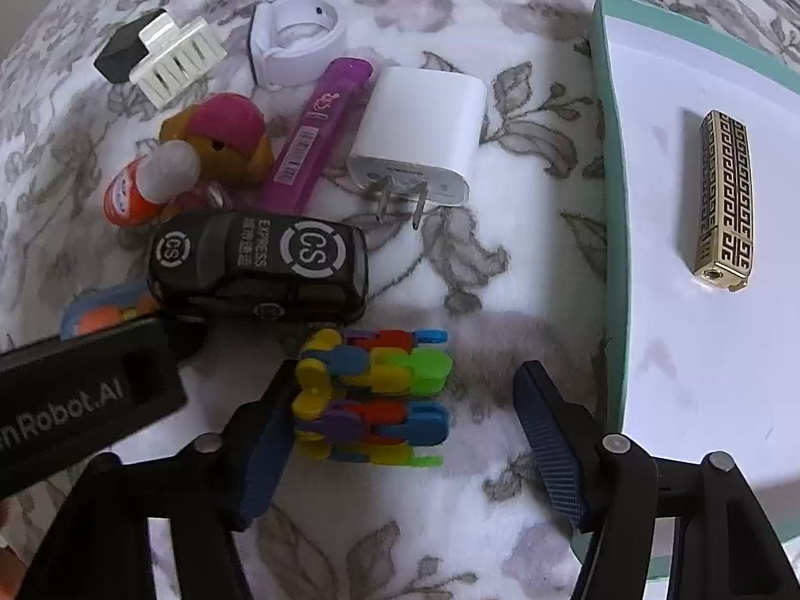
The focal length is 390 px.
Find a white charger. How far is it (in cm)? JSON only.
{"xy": [419, 137], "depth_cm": 12.0}
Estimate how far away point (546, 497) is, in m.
0.106
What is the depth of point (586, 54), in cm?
15.9
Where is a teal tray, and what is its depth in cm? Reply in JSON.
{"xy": [613, 222], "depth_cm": 11.6}
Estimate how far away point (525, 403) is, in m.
0.102
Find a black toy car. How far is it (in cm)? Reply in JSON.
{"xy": [258, 263], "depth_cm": 10.0}
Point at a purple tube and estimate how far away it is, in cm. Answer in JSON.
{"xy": [315, 133], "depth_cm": 14.3}
